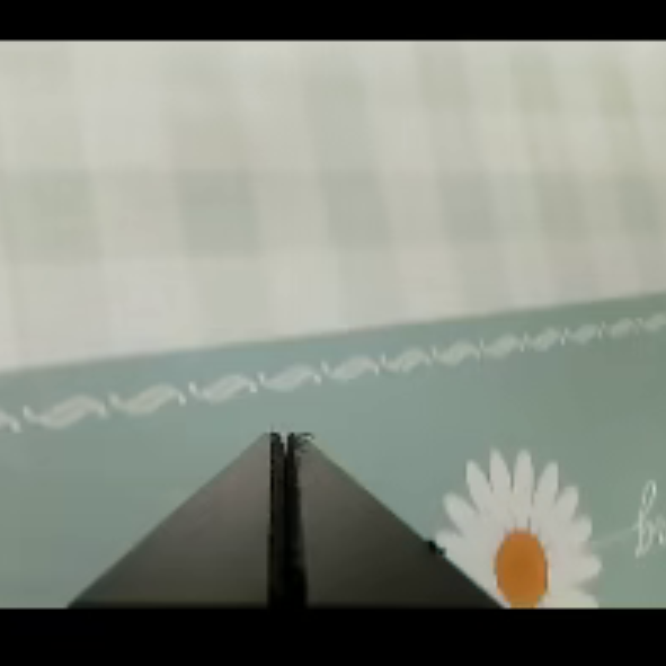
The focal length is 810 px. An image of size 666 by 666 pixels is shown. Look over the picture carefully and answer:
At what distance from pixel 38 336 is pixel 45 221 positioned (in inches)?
1.79

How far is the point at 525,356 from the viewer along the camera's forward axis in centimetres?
44.4

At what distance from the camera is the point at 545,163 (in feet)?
1.58

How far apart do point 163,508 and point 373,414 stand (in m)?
0.11

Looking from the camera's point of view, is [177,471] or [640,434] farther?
[640,434]

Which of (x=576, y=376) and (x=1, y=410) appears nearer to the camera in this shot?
(x=1, y=410)

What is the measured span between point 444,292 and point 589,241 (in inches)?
4.82

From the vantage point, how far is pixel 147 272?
1.086 feet

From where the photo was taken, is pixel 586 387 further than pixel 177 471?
Yes

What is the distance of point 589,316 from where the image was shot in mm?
479

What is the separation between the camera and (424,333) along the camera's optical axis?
16.07 inches

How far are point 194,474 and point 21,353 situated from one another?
0.274 feet

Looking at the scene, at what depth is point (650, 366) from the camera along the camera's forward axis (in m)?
0.50

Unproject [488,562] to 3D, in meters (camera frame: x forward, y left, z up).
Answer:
(0.403, -0.077, -0.113)

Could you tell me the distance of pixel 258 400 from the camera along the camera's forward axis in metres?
0.35

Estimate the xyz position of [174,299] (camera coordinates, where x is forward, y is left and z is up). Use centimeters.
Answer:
(33.6, 6.6, 1.4)

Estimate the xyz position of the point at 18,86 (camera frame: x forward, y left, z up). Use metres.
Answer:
(0.315, 0.124, 0.097)

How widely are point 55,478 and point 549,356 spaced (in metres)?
0.28

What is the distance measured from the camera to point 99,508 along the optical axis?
0.30 m

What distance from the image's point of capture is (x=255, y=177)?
0.37 m

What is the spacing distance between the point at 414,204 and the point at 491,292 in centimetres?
6.5
